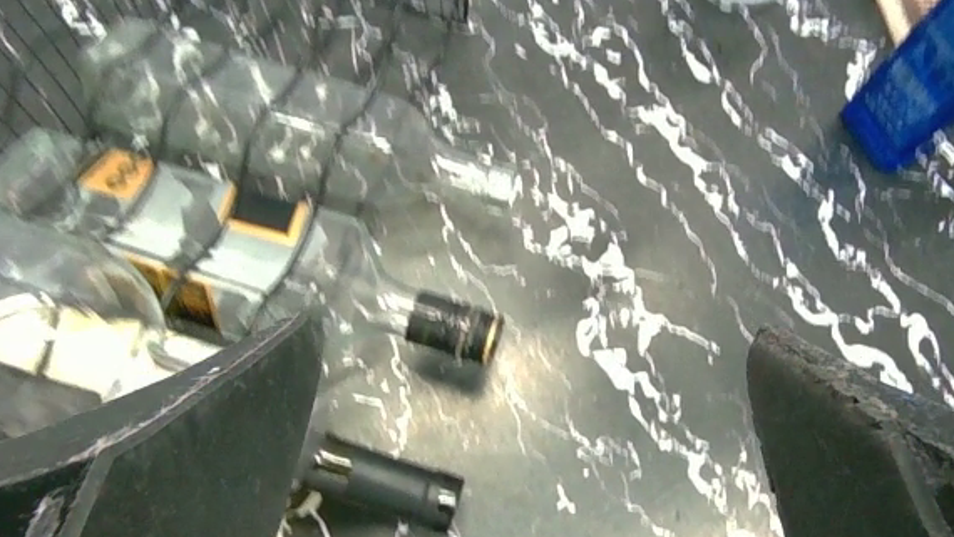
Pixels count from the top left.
Relative to the gripper, how far over to the left or right is the dark bottle cap at (456,328) (cm)?
Answer: left: 4.1 cm
Moving forward 16 cm along where it's aimed, does the hand stay short of the wine bottle at (200,104)?
Answer: yes
Test item: indicate whether the wine bottle at (200,104) is located left or right of the gripper.
Answer: left
Tell me whether the jaws would still fall short of the dark bottle cap at (456,328) once pushed 7 cm along their axis.
Answer: yes
